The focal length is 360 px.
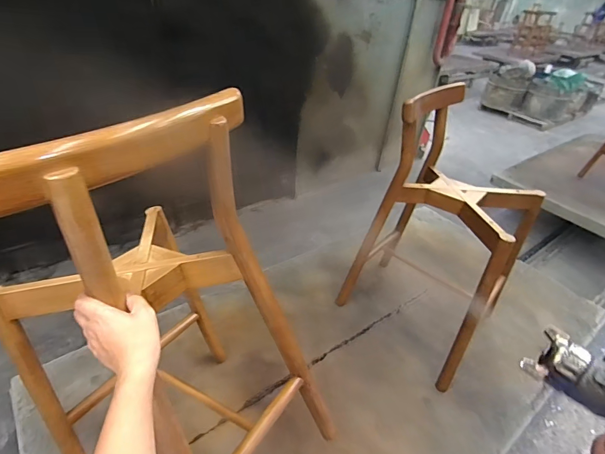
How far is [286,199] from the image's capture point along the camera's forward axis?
2.947 m

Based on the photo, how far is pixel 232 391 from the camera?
118.6cm

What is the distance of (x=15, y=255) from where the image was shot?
2.110 meters

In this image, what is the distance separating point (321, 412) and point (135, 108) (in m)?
1.885

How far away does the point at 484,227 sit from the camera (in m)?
1.040

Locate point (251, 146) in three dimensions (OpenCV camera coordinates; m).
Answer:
(-0.363, -0.573, 2.578)

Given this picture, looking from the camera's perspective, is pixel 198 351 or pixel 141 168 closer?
pixel 141 168

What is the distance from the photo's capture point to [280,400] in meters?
0.790

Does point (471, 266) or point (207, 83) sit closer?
point (471, 266)

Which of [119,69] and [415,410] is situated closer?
[415,410]

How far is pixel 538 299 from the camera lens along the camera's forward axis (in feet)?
5.629

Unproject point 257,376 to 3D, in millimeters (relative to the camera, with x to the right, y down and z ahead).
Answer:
(-151, 505, 1229)

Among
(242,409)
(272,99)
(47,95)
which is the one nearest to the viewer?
(242,409)

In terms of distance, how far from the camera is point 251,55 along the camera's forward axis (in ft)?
7.129

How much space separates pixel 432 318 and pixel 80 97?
2042 mm

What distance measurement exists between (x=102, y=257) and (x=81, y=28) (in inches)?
71.85

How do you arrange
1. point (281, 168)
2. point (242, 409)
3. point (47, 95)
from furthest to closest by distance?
1. point (281, 168)
2. point (47, 95)
3. point (242, 409)

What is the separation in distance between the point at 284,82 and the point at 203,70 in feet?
1.898

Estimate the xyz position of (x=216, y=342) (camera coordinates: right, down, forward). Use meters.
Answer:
(-0.294, 0.395, 1.243)

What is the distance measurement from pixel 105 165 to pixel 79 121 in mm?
1837

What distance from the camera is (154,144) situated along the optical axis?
1.562 feet

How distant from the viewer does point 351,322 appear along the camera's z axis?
57.10 inches

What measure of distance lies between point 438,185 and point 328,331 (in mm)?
672
